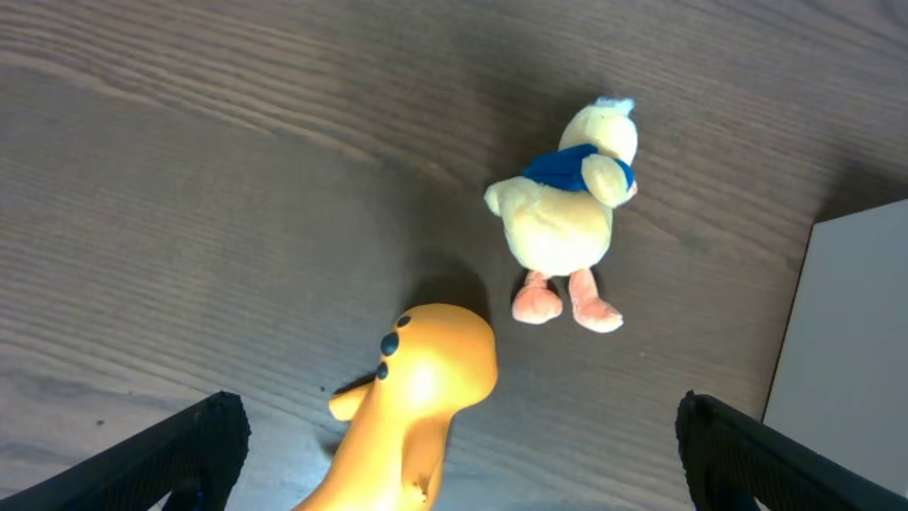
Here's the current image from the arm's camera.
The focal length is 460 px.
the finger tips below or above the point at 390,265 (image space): below
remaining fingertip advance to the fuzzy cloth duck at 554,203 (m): 0.176
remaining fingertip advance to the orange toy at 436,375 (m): 0.119
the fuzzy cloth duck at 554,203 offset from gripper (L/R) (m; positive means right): 0.055
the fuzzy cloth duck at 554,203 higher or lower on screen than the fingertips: higher
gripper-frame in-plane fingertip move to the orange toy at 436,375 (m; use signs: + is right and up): (-0.011, -0.091)
